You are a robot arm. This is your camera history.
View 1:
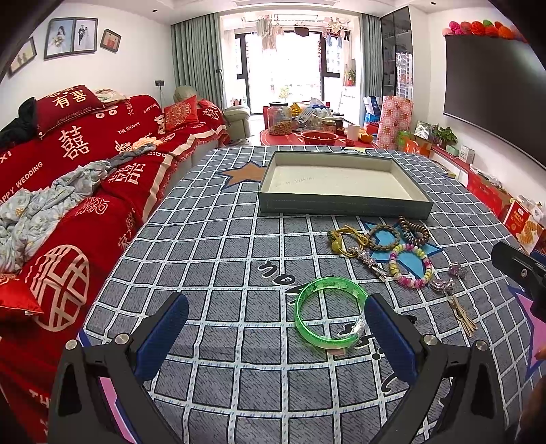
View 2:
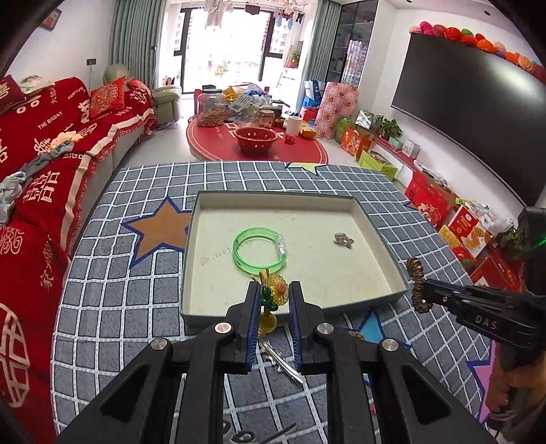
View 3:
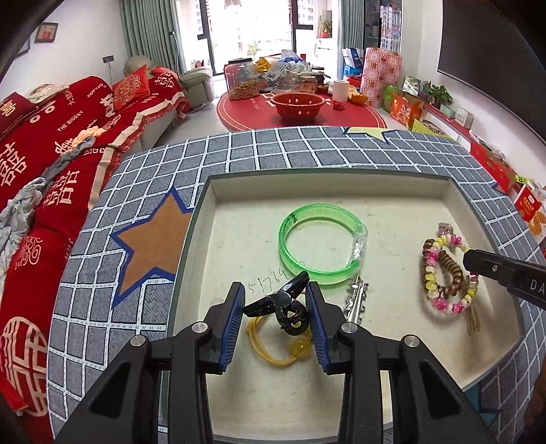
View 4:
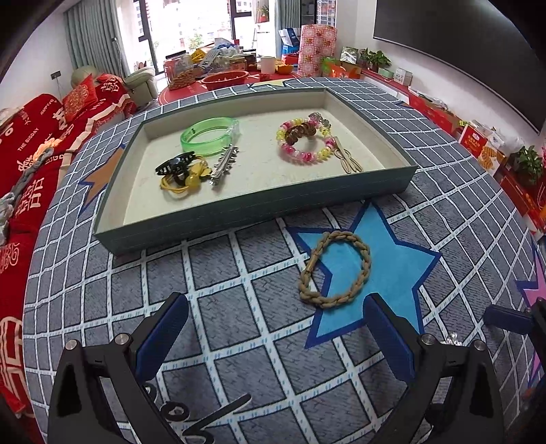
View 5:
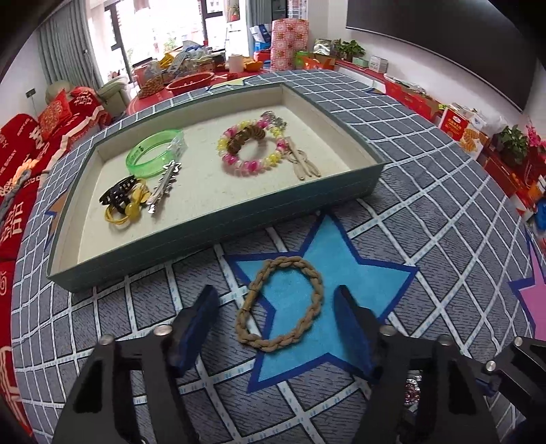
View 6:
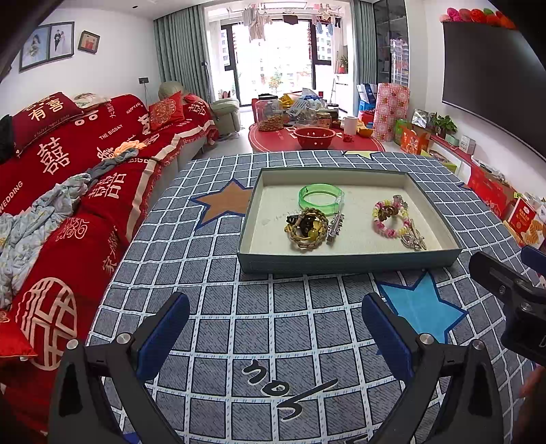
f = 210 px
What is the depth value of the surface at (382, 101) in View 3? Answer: roughly 73.1 inches
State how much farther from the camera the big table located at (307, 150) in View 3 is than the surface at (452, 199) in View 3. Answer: roughly 3.5 inches
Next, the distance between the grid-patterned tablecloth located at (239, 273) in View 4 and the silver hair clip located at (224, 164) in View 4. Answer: roughly 4.3 inches
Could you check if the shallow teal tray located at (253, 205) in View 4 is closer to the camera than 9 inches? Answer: yes
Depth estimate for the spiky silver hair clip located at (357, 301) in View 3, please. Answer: roughly 5.3 inches
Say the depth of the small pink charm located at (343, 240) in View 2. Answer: roughly 13.0 inches
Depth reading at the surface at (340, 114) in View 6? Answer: roughly 133.5 inches
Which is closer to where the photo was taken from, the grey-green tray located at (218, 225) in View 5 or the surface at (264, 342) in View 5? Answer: the surface at (264, 342) in View 5
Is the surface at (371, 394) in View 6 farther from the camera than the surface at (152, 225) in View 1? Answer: no
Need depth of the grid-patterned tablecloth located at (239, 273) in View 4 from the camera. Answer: roughly 5.5 inches
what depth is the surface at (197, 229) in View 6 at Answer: roughly 12.2 inches
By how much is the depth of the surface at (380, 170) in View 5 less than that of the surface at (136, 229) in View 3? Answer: 2.4 inches
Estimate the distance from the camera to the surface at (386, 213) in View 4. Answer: roughly 6.6 inches
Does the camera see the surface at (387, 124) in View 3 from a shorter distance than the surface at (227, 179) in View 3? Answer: no
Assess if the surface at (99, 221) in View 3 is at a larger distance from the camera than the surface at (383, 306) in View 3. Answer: yes
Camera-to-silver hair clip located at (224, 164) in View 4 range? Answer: roughly 7.5 inches
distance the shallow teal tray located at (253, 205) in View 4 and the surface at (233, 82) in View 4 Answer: roughly 27.0 inches
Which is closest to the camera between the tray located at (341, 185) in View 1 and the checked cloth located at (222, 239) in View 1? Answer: the checked cloth
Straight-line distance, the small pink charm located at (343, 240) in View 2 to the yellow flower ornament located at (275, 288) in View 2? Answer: roughly 9.5 inches
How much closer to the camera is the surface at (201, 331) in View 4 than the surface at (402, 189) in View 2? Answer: 64.5 inches
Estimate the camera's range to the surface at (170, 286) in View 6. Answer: roughly 9.2 inches
